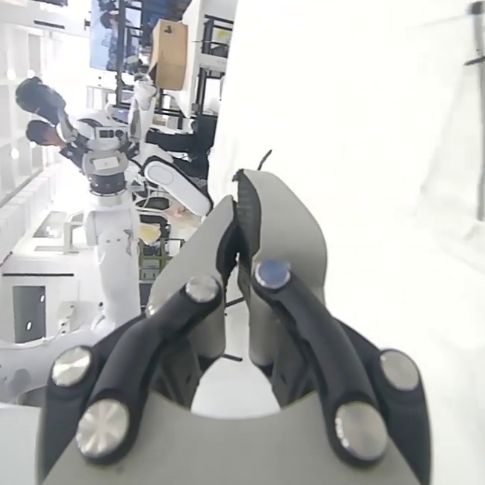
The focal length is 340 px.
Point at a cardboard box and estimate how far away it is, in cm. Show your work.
Position in the image: (170, 37)
Endpoints: (166, 89), (170, 21)
Size in the image = sqrt((170 - 166)^2 + (89 - 21)^2) = 68 px
Real size: about 32.6 cm
Depth = focal length * real size / size in the image = 340 * 32.6 / 68 = 163.0 cm
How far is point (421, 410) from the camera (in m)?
0.062
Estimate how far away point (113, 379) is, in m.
0.063
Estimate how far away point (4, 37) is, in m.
4.710
